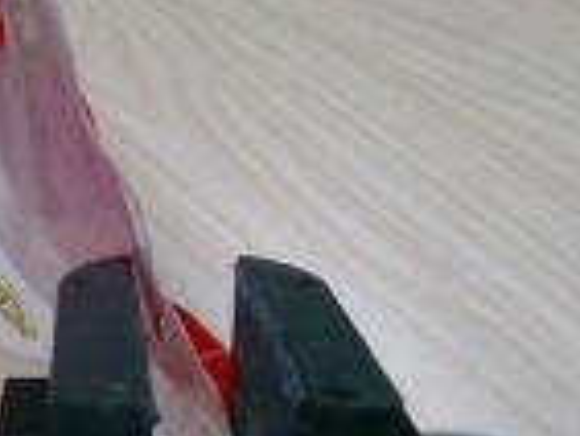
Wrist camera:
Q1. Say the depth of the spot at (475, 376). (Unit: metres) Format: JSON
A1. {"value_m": 0.276}

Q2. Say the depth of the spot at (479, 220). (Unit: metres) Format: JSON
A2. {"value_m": 0.320}

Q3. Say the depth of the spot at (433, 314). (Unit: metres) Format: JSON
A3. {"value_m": 0.292}

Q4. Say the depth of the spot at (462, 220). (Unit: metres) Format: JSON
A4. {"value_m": 0.320}

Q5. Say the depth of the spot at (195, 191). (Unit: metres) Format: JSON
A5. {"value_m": 0.327}

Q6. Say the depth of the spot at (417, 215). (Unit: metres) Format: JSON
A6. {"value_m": 0.320}

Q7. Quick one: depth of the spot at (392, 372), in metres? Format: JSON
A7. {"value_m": 0.275}

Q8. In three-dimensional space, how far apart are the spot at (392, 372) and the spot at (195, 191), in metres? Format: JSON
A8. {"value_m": 0.100}

